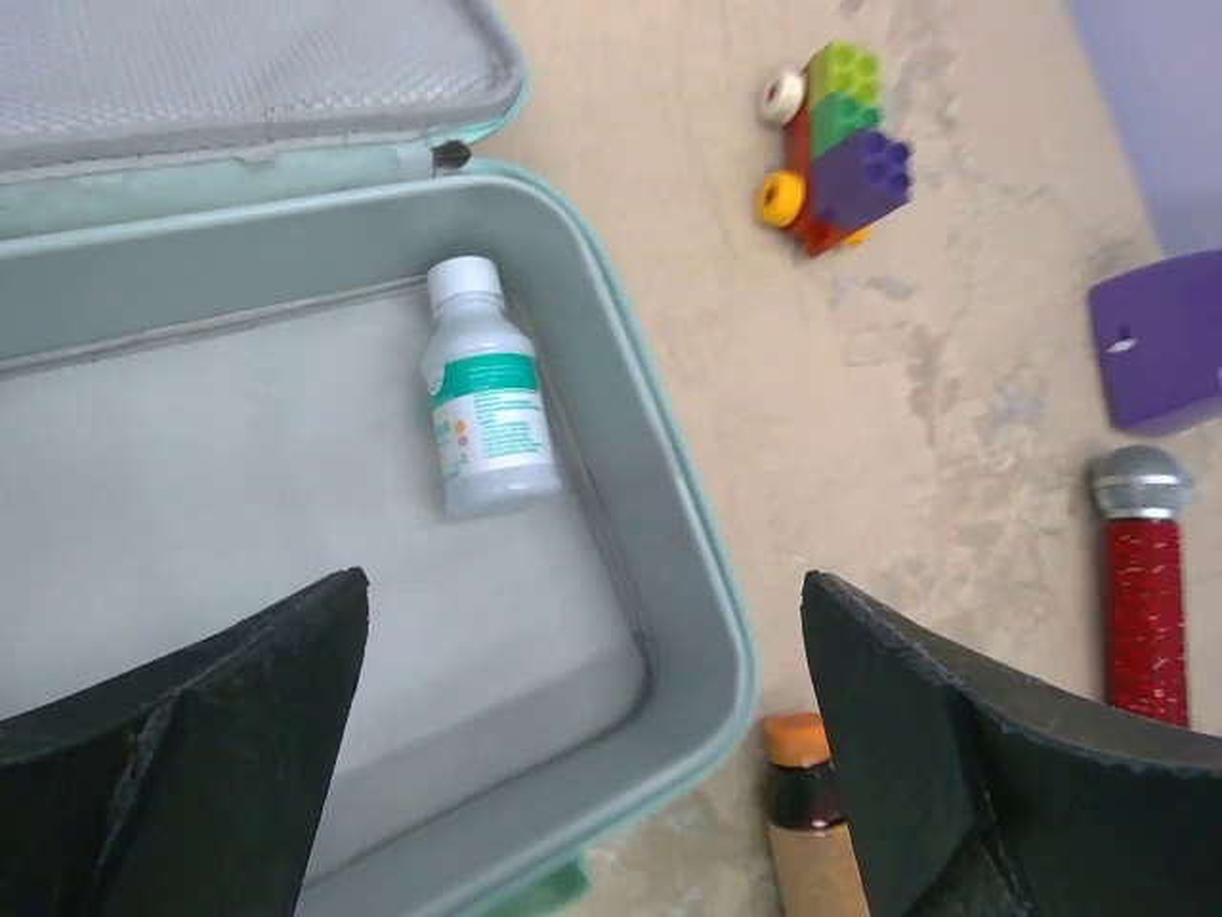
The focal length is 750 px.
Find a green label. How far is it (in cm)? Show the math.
Location: (499, 371)
Edges: (442, 384), (535, 368)
Size in pixels = √((535 − 442)² + (384 − 368)²) = 94 px
Real size ≈ 3.6 cm
Distance = focal length × real size ÷ size in pixels = 750 × 3.6 ÷ 94 = 28.7 cm
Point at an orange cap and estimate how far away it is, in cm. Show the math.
Location: (795, 736)
Edges: (794, 716), (800, 767)
Size in pixels = √((800 − 794)² + (767 − 716)²) = 51 px
Real size ≈ 2.2 cm
Distance = focal length × real size ÷ size in pixels = 750 × 2.2 ÷ 51 = 32.4 cm
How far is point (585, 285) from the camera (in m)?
0.275
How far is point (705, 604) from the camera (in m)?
0.273
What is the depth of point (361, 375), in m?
0.304
